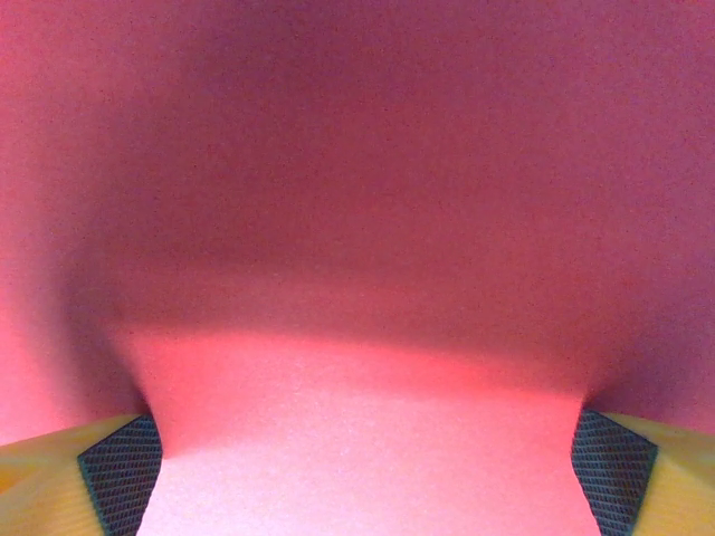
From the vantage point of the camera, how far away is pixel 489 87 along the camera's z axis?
66 mm

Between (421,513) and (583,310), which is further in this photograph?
(421,513)

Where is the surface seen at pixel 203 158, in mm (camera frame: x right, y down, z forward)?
(-25, -19, 70)

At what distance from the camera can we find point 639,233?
7.5 centimetres

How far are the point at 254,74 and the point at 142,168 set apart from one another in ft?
0.079

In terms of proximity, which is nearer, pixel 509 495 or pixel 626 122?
pixel 626 122

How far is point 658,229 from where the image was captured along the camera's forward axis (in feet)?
0.244

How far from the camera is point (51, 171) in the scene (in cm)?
7.1

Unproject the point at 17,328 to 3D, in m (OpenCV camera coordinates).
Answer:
(-0.066, 0.011, 0.084)

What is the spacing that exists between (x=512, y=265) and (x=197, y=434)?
7.4cm

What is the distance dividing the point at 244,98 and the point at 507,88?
4.0cm

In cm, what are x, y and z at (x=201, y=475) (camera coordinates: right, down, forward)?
(-3.6, 4.6, 9.8)

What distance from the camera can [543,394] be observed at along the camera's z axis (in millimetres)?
88

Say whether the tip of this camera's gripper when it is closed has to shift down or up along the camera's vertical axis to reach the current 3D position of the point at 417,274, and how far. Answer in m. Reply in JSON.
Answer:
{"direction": "up", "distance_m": 0.034}

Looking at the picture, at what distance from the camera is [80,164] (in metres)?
0.071

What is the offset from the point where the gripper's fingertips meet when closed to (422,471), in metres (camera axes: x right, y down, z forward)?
(0.013, 0.010, 0.004)

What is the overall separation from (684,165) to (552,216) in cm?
2.2

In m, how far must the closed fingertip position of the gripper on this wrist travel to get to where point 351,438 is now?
0.003

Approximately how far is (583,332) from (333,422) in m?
0.053

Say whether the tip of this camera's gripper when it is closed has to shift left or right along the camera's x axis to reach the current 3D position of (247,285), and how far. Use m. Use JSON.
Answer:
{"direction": "left", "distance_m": 0.022}

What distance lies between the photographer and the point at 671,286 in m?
0.079

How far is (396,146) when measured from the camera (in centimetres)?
6.9

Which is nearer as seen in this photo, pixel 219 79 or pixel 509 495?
pixel 219 79

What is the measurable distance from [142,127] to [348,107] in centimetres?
3.3

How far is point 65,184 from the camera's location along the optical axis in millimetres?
72
